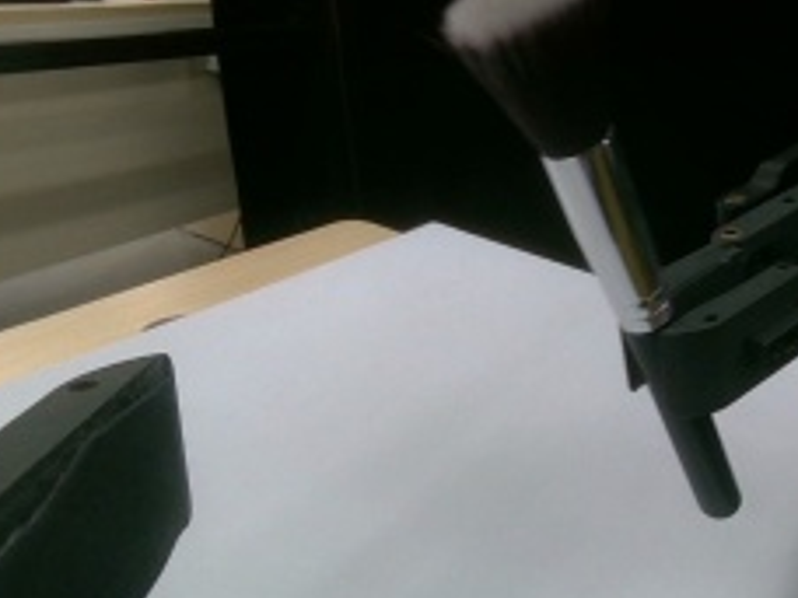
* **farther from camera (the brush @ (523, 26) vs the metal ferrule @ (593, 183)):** metal ferrule
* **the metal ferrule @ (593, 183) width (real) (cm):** 1.2
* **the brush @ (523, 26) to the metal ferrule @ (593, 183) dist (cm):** 3.3
